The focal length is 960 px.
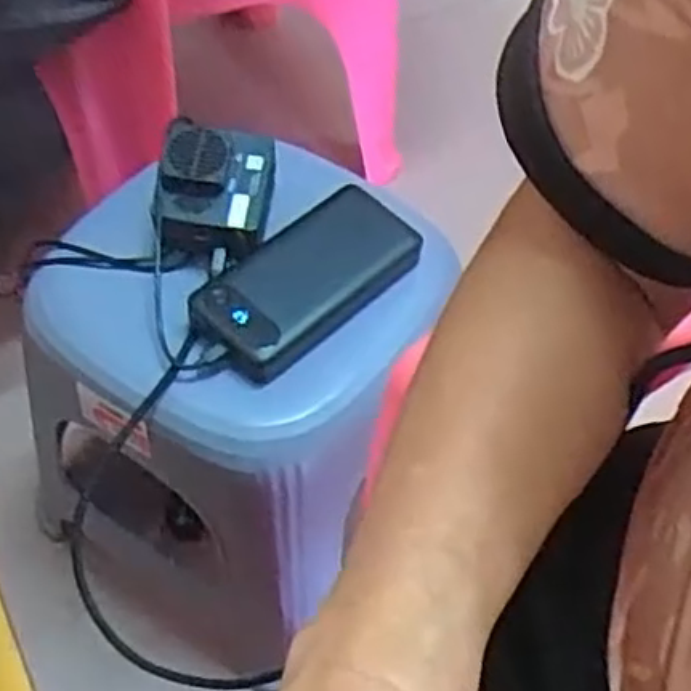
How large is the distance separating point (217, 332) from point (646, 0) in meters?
0.405

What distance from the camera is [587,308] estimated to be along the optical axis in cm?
29.6

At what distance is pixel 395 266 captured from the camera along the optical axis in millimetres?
651

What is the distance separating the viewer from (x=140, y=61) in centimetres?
89.6

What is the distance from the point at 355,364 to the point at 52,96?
43.9 cm

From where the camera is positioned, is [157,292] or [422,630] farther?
[157,292]

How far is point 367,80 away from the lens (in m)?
1.105

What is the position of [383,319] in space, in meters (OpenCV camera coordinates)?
(0.026, -0.017, 0.633)

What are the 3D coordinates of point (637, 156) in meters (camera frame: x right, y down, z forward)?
(0.083, -0.053, 0.271)

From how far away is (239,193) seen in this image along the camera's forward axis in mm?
648

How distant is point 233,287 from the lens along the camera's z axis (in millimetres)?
620

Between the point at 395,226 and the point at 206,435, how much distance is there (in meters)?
0.197

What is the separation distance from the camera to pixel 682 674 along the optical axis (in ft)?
0.919

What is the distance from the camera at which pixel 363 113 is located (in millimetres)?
1148

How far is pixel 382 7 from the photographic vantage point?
102.1 centimetres

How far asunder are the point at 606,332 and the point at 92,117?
73.8 centimetres

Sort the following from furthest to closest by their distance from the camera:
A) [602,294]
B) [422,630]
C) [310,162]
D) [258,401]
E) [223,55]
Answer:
[223,55] > [310,162] > [258,401] > [602,294] > [422,630]

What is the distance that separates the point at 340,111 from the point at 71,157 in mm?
481

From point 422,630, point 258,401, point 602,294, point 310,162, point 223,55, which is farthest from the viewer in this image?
point 223,55

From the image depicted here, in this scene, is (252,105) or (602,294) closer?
(602,294)

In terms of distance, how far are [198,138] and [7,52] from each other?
7.32 inches

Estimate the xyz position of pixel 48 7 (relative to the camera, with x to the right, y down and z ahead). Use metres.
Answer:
(-0.220, -0.251, 0.728)
